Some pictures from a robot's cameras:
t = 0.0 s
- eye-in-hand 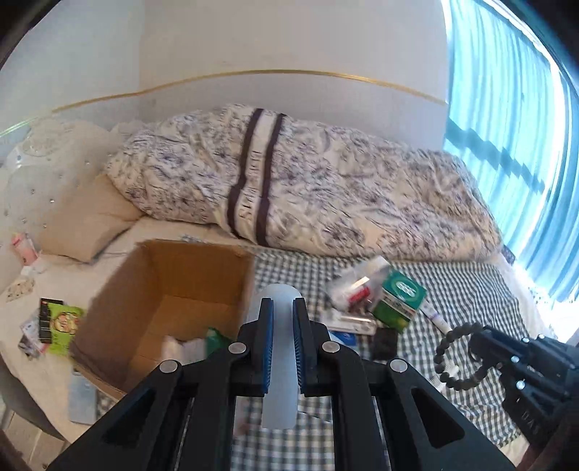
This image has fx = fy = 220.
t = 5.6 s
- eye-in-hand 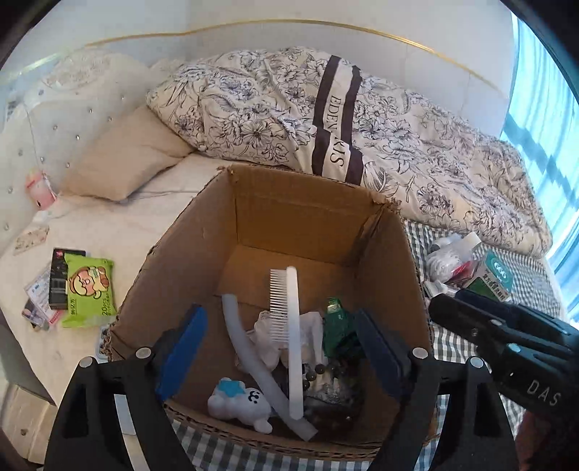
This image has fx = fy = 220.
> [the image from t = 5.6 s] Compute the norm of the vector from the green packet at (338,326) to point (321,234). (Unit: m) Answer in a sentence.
The direct distance between the green packet at (338,326) and point (321,234) works out to 0.137 m.
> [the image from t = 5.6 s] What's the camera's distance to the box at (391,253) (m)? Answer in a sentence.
Looking through the camera, the box at (391,253) is about 0.231 m away.
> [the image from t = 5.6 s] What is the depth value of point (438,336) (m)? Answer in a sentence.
Relative to the camera, point (438,336) sits at a depth of 0.266 m.
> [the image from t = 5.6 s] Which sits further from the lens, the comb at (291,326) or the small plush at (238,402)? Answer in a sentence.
Of the pair the small plush at (238,402) and the comb at (291,326), the one farther out is the comb.
